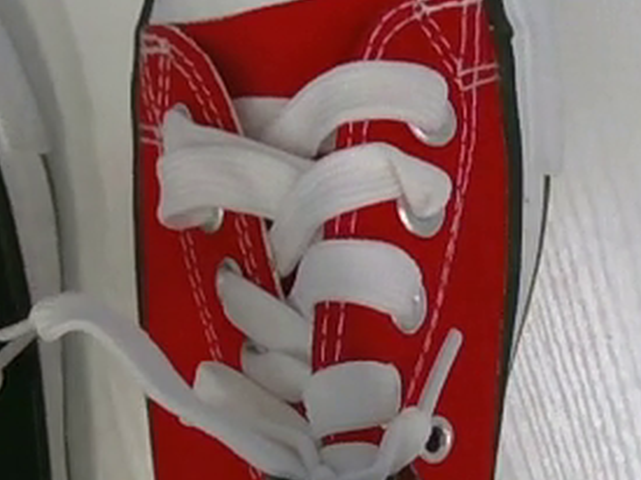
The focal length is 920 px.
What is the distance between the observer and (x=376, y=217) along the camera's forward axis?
6.21 inches

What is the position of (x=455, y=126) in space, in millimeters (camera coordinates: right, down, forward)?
(24, -19, 160)

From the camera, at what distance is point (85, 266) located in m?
0.238

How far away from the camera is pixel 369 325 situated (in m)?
0.151

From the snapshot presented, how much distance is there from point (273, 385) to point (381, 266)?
2.8cm

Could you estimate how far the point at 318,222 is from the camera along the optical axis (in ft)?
0.527

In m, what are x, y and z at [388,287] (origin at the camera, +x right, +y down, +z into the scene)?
(0.011, 0.008, 0.152)

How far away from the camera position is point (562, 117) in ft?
0.766

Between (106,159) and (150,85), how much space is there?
0.177ft

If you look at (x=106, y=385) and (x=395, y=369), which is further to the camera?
(x=106, y=385)

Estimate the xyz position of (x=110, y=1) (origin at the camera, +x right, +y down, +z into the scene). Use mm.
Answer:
(-52, -59, 240)

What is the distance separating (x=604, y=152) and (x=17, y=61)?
147 mm

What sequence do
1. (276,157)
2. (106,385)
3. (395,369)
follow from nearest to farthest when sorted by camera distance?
(395,369), (276,157), (106,385)

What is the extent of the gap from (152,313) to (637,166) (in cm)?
13.0

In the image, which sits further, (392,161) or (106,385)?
(106,385)

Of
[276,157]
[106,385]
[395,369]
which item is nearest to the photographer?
[395,369]

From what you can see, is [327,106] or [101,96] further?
[101,96]

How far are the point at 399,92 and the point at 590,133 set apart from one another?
9.0cm

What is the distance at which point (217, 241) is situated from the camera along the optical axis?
175mm

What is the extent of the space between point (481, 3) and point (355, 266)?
5.2 cm

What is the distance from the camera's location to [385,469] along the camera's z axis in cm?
12.7

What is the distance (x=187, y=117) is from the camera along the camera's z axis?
182 mm

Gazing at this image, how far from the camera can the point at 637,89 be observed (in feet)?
0.769
